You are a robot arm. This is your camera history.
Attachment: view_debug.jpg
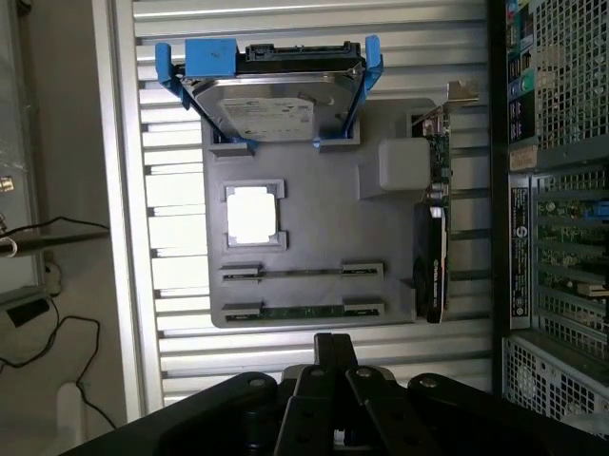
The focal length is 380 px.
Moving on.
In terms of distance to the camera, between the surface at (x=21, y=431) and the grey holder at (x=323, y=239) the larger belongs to the surface at (x=21, y=431).
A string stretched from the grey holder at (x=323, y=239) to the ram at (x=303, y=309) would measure 69 millimeters.
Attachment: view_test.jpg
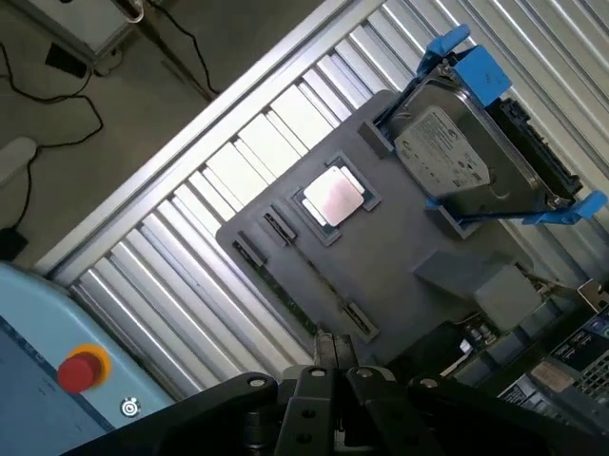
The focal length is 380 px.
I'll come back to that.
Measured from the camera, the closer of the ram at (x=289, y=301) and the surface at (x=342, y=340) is the surface at (x=342, y=340).
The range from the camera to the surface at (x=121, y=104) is 1191 millimeters.
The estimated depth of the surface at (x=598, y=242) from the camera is 348 millimeters.
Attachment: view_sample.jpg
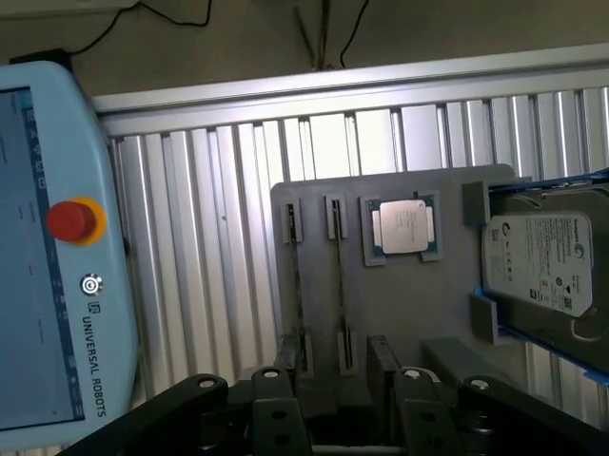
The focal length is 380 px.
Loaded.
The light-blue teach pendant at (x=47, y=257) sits 288 millimeters from the camera.
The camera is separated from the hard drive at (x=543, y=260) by 233 millimeters.
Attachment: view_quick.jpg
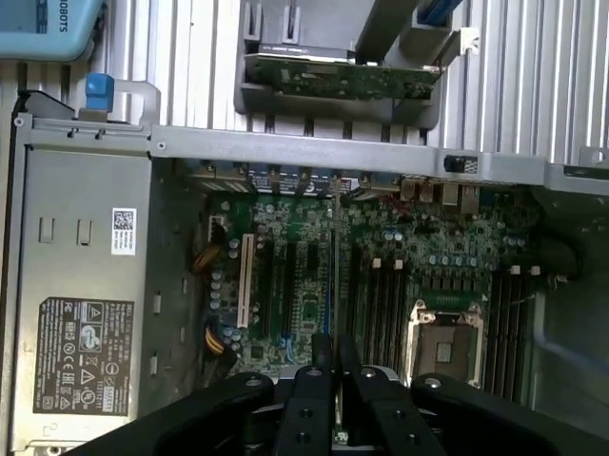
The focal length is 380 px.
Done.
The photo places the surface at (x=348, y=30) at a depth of 370 millimeters.
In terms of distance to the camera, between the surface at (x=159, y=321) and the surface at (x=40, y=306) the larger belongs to the surface at (x=159, y=321).
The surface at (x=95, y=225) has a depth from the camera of 204 millimeters.
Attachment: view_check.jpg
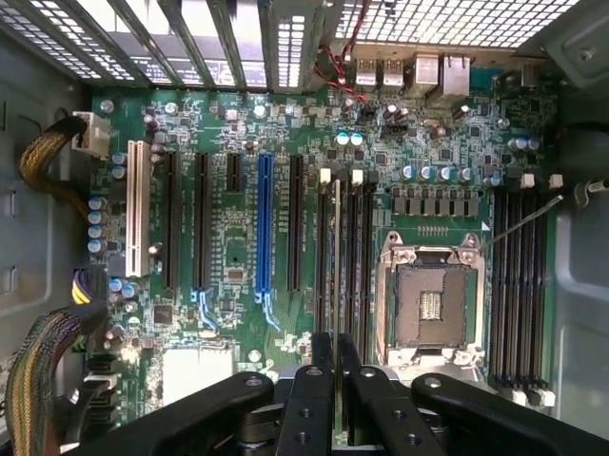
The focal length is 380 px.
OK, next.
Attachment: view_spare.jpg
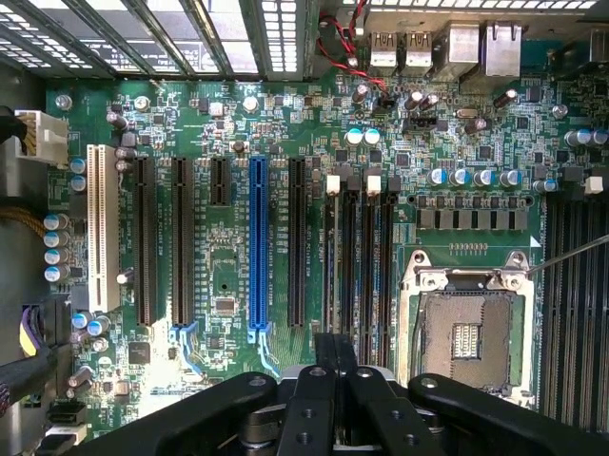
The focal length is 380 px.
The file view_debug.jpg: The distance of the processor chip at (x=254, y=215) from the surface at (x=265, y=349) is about 133 millimeters.
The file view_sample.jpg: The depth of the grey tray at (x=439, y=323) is 319 millimeters.
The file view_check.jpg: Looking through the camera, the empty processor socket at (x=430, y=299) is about 259 millimeters away.
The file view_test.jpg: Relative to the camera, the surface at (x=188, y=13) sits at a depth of 1145 millimeters.
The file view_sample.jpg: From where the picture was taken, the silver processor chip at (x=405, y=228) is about 303 millimeters away.
